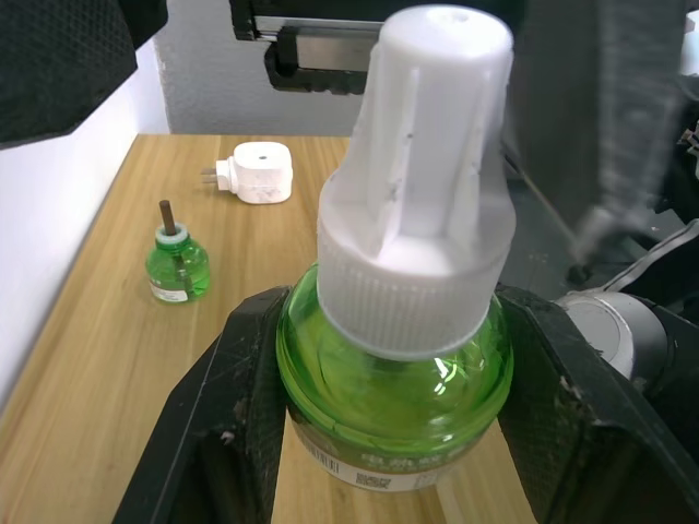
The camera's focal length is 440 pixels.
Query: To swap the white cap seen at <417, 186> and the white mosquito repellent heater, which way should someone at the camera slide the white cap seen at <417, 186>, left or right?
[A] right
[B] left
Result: [B]
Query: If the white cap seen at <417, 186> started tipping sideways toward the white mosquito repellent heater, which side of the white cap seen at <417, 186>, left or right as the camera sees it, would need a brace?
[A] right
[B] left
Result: [B]
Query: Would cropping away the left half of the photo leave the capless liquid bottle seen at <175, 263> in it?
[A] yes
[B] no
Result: [B]
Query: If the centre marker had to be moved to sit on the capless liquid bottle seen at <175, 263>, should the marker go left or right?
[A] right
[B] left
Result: [B]
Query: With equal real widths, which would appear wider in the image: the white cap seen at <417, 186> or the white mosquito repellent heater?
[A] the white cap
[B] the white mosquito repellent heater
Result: [A]
